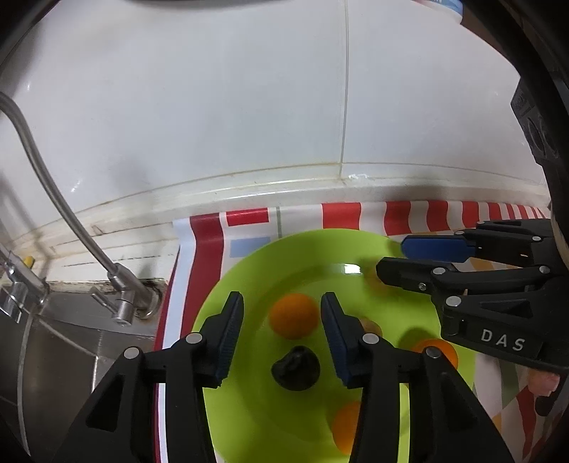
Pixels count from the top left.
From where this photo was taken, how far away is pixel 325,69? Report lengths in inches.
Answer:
About 5.1 inches.
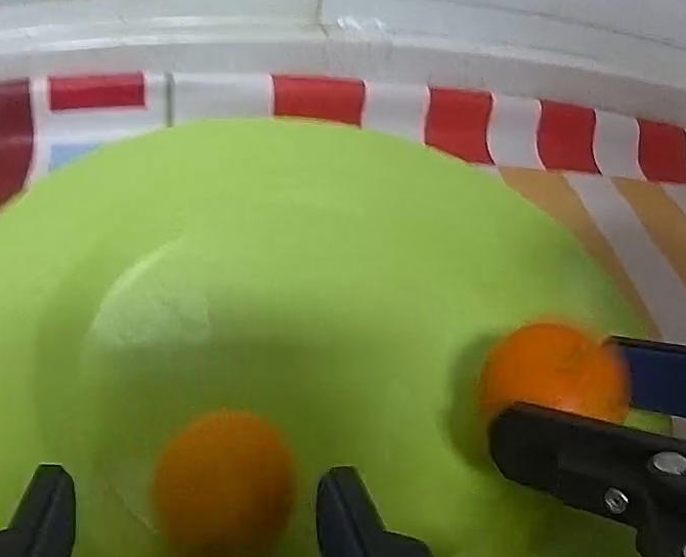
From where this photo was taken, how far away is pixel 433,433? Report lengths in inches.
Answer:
About 6.6 inches.
